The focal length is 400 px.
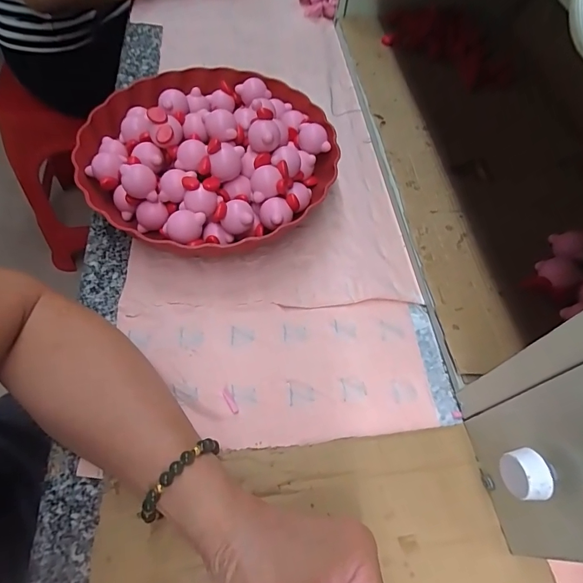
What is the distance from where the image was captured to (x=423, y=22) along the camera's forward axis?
0.59 meters

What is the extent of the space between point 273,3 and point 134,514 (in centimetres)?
73.4

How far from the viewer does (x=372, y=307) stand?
1.169 feet

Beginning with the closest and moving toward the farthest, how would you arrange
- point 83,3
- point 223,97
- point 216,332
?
point 216,332 → point 223,97 → point 83,3

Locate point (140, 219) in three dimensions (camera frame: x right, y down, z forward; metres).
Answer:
(-0.138, -0.066, 0.358)

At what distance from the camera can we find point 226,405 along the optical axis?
0.30 m

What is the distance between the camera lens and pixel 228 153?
1.106ft

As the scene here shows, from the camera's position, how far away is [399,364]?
13.09 inches

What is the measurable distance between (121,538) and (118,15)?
0.85 metres

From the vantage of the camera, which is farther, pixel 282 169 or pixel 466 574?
pixel 282 169

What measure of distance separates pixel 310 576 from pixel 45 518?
0.18 meters

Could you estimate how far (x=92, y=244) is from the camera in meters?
0.37

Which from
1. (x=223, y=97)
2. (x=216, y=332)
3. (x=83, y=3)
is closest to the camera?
(x=216, y=332)

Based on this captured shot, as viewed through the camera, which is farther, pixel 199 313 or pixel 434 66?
pixel 434 66

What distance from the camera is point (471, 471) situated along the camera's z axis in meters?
0.29

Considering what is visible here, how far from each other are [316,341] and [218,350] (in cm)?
8.2

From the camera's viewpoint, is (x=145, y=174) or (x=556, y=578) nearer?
(x=556, y=578)

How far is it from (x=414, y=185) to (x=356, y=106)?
154mm

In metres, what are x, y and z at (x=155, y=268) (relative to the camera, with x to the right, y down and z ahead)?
(-0.126, -0.021, 0.363)

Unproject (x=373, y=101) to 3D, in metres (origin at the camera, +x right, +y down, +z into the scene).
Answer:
(0.101, -0.233, 0.492)

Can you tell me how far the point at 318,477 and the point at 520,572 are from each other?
0.14 m

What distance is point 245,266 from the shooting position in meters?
0.37

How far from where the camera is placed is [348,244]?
15.29 inches
